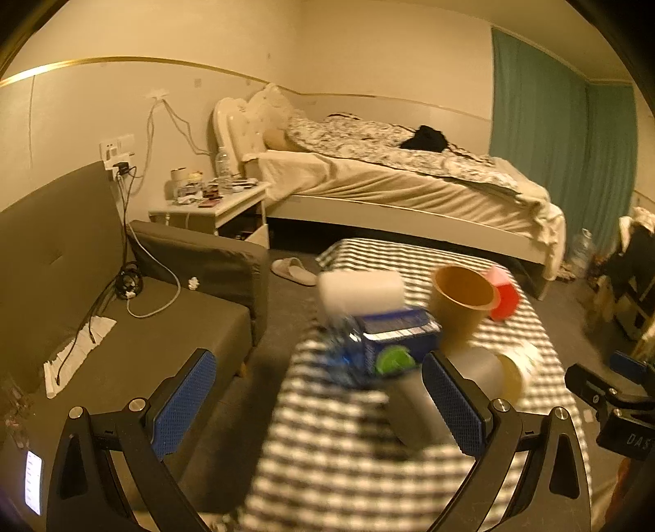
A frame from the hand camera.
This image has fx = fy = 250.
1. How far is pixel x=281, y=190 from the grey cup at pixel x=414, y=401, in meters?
1.277 meters.
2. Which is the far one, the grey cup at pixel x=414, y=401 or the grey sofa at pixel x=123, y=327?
The grey sofa.
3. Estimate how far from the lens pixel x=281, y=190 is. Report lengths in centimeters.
127.4 centimeters.
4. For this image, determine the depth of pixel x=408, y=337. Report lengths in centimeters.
22.4 centimeters.
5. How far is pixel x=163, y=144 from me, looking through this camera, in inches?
33.8 inches.
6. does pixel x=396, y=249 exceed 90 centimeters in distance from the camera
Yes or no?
No.
